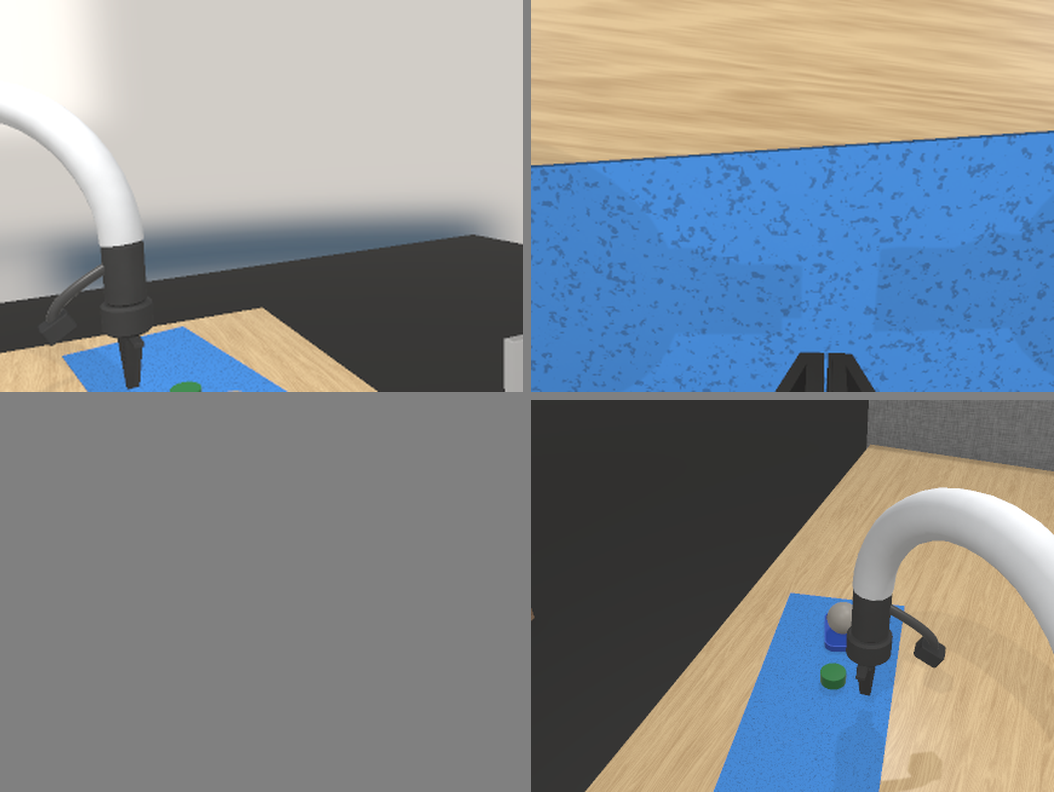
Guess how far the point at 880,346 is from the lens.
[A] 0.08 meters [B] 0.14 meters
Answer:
B
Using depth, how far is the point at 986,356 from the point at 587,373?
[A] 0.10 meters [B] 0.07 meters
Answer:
A
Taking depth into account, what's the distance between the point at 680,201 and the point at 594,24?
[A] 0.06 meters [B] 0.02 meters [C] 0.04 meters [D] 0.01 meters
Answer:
C
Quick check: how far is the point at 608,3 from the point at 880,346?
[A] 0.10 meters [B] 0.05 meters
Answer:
A
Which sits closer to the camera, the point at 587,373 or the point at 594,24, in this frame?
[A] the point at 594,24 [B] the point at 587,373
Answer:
A
